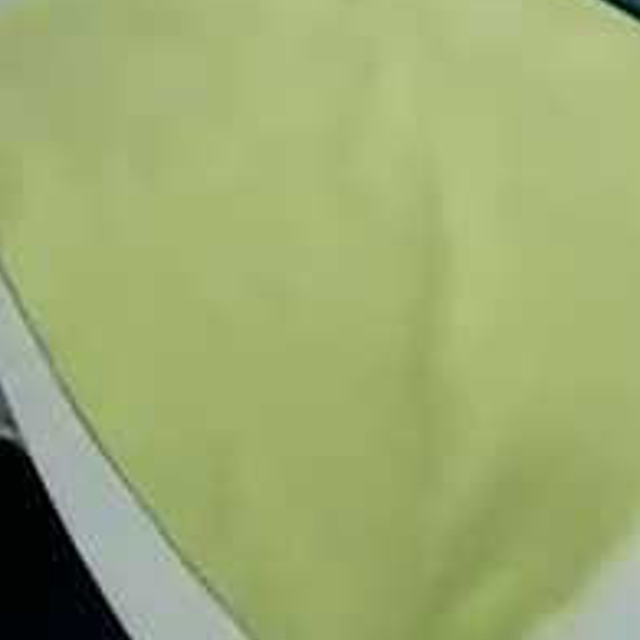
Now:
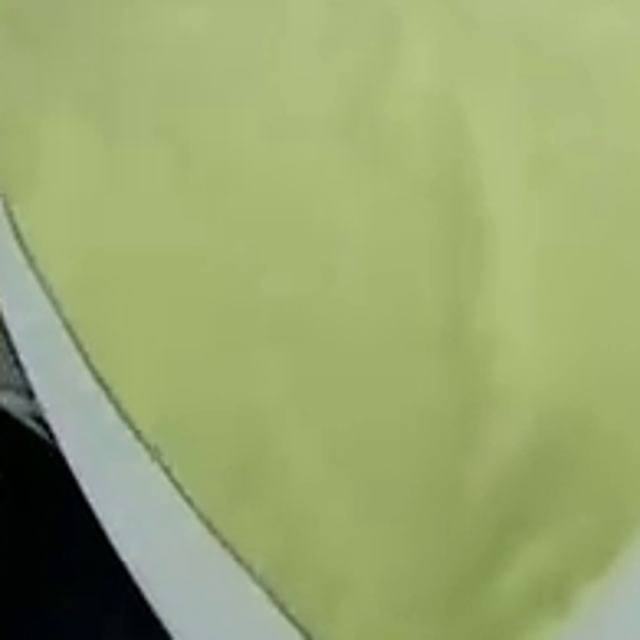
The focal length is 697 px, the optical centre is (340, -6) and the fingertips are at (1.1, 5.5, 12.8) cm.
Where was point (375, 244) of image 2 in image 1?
[345, 278]
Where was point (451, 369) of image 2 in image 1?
[414, 400]
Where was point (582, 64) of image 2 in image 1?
[556, 100]
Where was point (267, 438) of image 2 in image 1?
[237, 472]
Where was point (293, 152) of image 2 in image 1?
[268, 187]
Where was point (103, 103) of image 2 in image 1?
[86, 139]
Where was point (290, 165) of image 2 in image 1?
[264, 200]
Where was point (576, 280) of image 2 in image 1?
[545, 315]
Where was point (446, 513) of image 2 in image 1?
[406, 548]
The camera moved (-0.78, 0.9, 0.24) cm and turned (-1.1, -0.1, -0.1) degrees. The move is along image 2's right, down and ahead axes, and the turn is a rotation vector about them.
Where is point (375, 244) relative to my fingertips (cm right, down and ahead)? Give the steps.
Same point in image 1: (345, 278)
Lens distortion: noticeable, but triangulation still works here
Without the rotation = (345, 278) rotated by (1.1, 0.1, 0.1) degrees = (346, 263)
Parallax in x = 346 − 375 = -29 px
Pixels from centre = 346 − 340 = 6 px
Depth = (focal length × move right − pixels from centre × move ahead) ÷ parallax = (697 × (-0.78) − 6 × 0.24) ÷ (-29) = (-543.66 − 1.44) ÷ (-29) = -545.1 ÷ (-29) = 18.8 cm
Right of the camera ≈ 1.0 cm
Down from the camera ≈ 7.1 cm
Offset = (right, down, depth) − fingertips = (1.0, 7.1, 18.8) − (1.1, 5.5, 12.8) = (-0.1, 1.6, 6.0) cm
Would closing now pinch that exact spot? no
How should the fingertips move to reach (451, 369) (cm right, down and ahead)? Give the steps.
Same point in image 1: (414, 400)
Lens distortion: noticeable, but triangulation still works here
Without the rotation = (414, 400) rotated by (1.1, 0.1, 0.1) degrees = (414, 382)
Parallax in x = 414 − 451 = -37 px
Pixels from centre = 414 − 340 = 74 px
Depth = (focal length × move right − pixels from centre × move ahead) ÷ parallax = (697 × (-0.78) − 74 × 0.24) ÷ (-37) = (-543.66 − 17.76) ÷ (-37) = -561.42 ÷ (-37) = 15.2 cm
Right of the camera ≈ 2.7 cm
Down from the camera ≈ 9.2 cm
Offset = (right, down, depth) − fingertips = (2.7, 9.2, 15.2) − (1.1, 5.5, 12.8) = (1.6, 3.7, 2.4) cm
Would closing now pinch that exact spot? no
